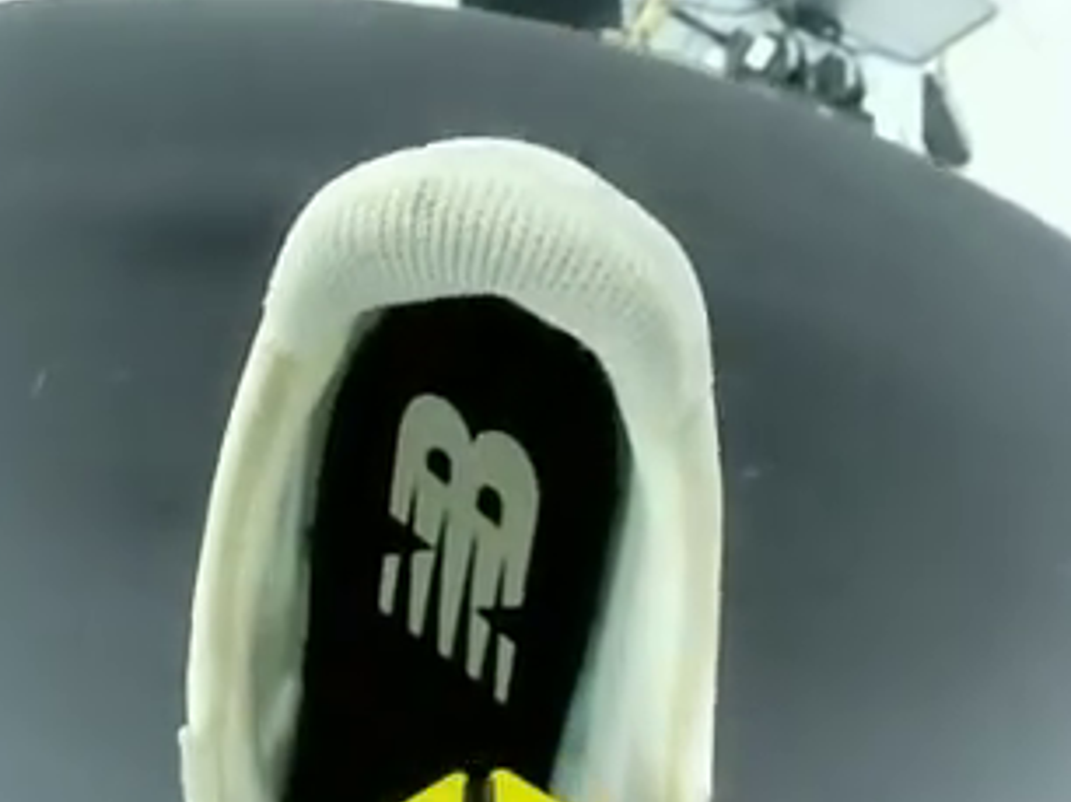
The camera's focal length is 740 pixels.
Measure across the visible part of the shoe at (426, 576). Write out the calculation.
True size: about 7.9 cm
Endpoints: (197, 576), (719, 576)
Size in the image = 719 - 197 = 522 px
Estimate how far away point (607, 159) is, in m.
0.17
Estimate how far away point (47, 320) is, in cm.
17.3
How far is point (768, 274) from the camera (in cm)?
18.0
